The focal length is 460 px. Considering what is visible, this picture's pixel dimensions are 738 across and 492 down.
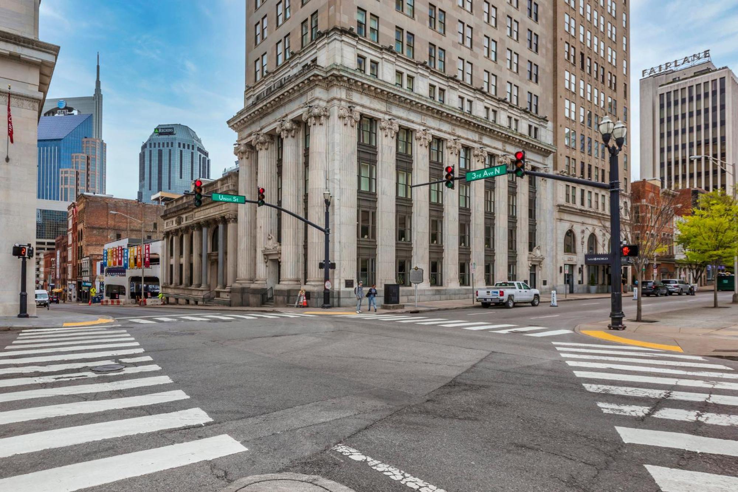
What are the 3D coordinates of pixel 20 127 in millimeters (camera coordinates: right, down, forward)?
(-16892, -5753, 22172)

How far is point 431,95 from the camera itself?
41781 mm

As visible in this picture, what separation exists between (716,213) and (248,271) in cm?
3761

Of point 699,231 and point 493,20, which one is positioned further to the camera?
point 493,20

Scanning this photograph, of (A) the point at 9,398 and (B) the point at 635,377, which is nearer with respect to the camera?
(A) the point at 9,398

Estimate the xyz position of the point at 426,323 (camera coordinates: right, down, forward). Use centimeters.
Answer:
(265, 361, 2125)

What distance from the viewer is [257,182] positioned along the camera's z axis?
44.4 m

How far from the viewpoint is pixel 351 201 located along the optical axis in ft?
117

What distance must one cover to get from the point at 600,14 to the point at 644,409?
7333 centimetres

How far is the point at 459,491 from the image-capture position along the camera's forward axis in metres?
4.29

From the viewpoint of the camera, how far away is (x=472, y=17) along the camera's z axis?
46.1 metres

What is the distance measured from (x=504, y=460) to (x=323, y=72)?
110 ft

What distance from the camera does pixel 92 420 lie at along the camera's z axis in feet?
20.9

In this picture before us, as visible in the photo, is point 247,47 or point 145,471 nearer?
point 145,471

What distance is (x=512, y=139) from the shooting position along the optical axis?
4978 centimetres

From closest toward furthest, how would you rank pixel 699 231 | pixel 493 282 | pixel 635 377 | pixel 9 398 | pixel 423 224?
1. pixel 9 398
2. pixel 635 377
3. pixel 699 231
4. pixel 423 224
5. pixel 493 282

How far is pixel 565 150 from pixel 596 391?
182ft

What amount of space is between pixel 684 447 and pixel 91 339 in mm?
15521

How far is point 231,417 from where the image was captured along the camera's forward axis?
21.4ft

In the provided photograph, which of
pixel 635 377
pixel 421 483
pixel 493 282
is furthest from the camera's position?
pixel 493 282

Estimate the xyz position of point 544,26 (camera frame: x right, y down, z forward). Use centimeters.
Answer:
(2126, -2661, 5550)

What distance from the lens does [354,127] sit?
35.7m

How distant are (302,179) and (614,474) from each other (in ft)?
115
